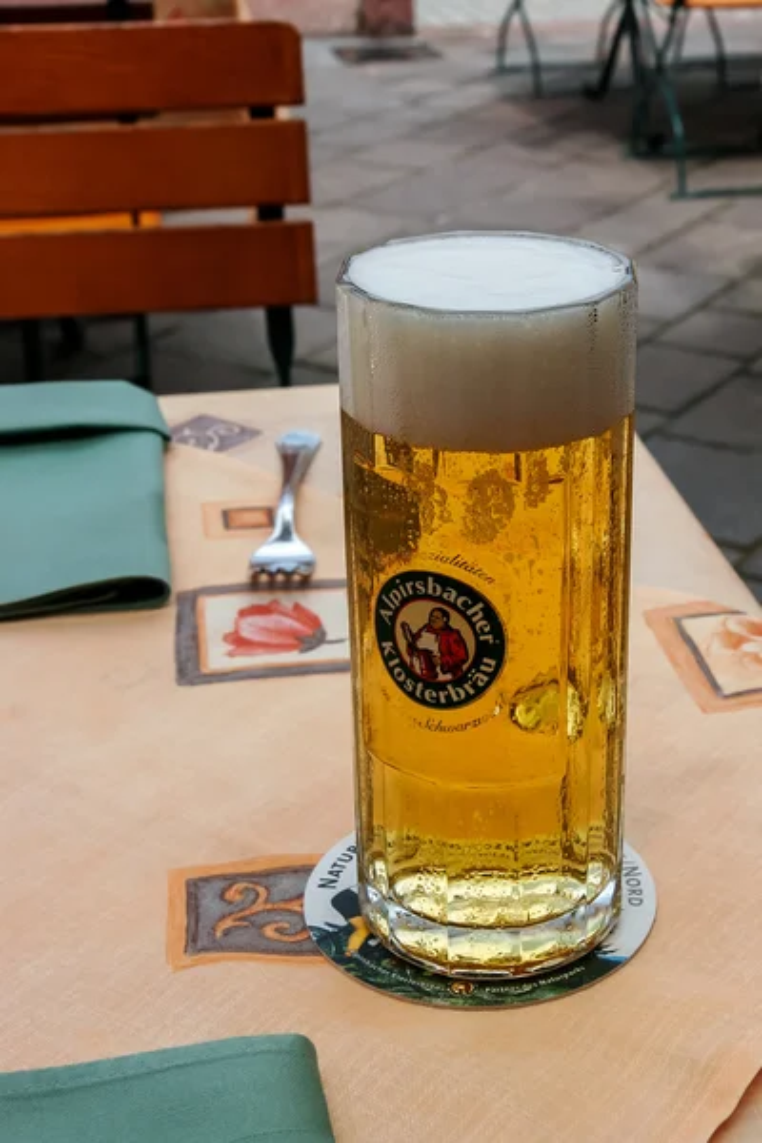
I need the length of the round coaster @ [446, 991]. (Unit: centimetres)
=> About 9.8 centimetres
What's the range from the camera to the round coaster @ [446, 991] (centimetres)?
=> About 66.0 centimetres
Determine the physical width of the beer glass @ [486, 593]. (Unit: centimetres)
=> About 7.8 centimetres
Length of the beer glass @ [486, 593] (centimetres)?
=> About 20.7 centimetres
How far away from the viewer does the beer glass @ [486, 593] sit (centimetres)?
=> About 63.0 centimetres
